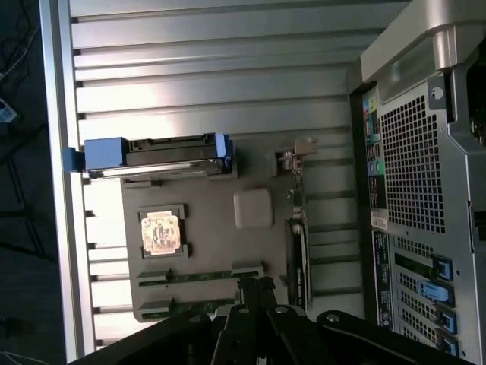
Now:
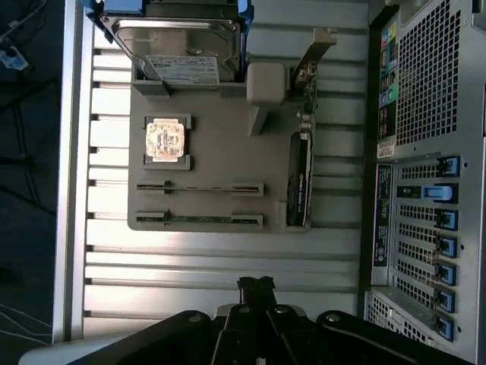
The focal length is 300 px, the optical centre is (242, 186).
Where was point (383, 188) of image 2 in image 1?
[381, 253]
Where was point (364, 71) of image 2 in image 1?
[350, 137]
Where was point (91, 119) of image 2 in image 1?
[86, 216]
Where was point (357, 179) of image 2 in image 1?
[354, 245]
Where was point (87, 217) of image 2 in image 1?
[93, 313]
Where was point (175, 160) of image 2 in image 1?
[173, 251]
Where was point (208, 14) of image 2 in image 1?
[188, 155]
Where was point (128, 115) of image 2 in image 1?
[122, 208]
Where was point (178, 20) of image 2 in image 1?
[160, 165]
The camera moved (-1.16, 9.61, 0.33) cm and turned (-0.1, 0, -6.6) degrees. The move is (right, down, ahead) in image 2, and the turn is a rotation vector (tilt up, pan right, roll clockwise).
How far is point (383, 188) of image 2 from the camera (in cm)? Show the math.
Same point in image 1: (381, 253)
Lens distortion: small
Without the rotation = (381, 253) rotated by (0.1, 0, 6.6) degrees = (372, 268)
Shift in y = 268 - 188 = 80 px
Pixels from centre = 268 - 186 = 82 px
Depth = (focal length * move down - pixels from centre * move ahead) / shift = (300 * 9.61 - 82 * 0.33) / 80 = (2883 - 27.06) / 80 = 2855.94 / 80 = 35.7 cm
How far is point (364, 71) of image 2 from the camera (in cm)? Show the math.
Same point in image 1: (350, 137)
Lens distortion: small
Without the rotation = (350, 137) rotated by (0.1, 0, 6.6) degrees = (355, 149)
Shift in y = 149 - 71 = 78 px
Pixels from centre = 149 - 186 = -37 px
Depth = (focal length * move down - pixels from centre * move ahead) / shift = (300 * 9.61 - (-37) * 0.33) / 78 = (2883 - (-12.21)) / 78 = 2895.21 / 78 = 37.1 cm
